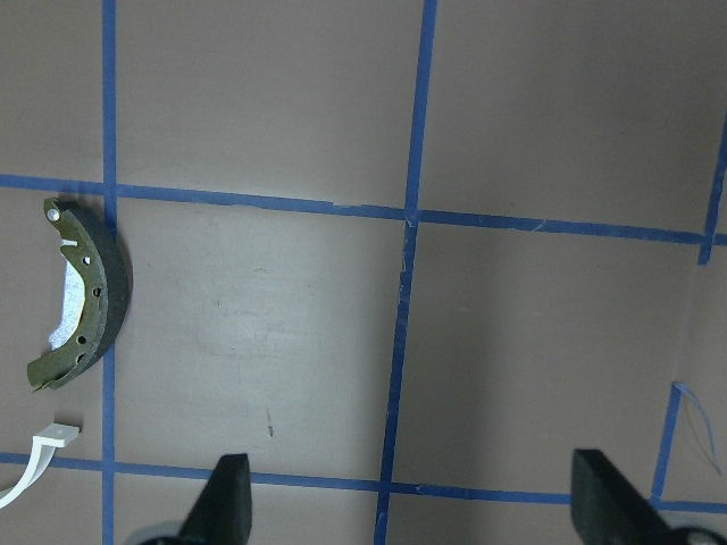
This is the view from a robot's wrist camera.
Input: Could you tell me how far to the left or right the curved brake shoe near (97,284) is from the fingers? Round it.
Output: 22 cm left
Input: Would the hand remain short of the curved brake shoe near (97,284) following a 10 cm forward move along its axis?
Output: Yes
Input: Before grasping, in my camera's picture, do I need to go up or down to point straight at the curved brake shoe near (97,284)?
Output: Up
